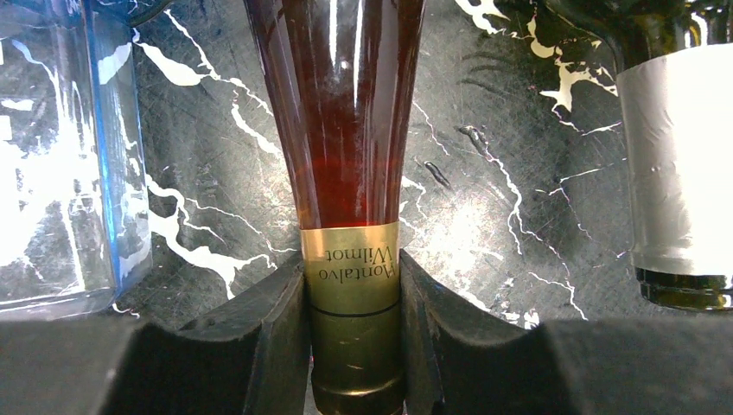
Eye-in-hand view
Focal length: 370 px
1. Depth of the surface at (x=506, y=33) from the viewer (millimeters)?
152
2. Tell me the distance between the camera and the surface at (x=611, y=146). Measure in millimeters.
155
3. the surface at (x=657, y=337) vs the surface at (x=287, y=269), which is further away
surface at (x=287, y=269)
4. For this photo, is the surface at (x=470, y=182) or the surface at (x=96, y=112) closer to the camera?
surface at (x=96, y=112)
5. How far off is the surface at (x=413, y=300) from whoever took this picture (millimeters)?
97
6. Give the 3D distance separating the surface at (x=506, y=33) and the surface at (x=287, y=269). Measure in millimeters.
128
